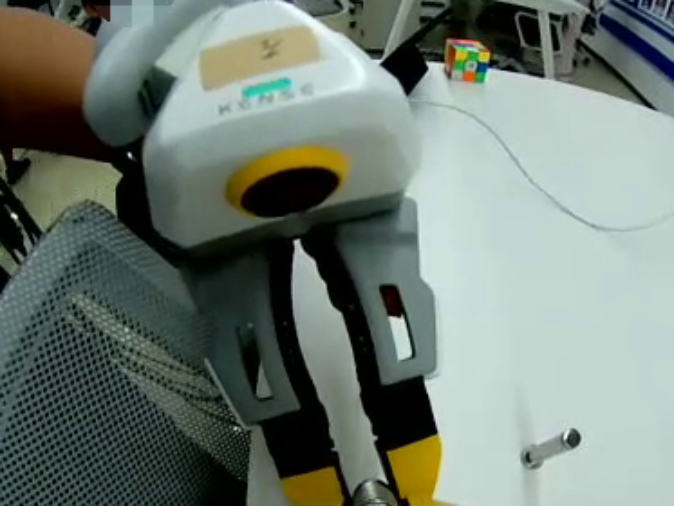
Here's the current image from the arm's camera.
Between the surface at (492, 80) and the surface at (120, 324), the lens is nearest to the surface at (120, 324).
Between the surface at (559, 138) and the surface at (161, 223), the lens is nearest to the surface at (161, 223).
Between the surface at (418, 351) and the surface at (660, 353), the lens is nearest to the surface at (418, 351).
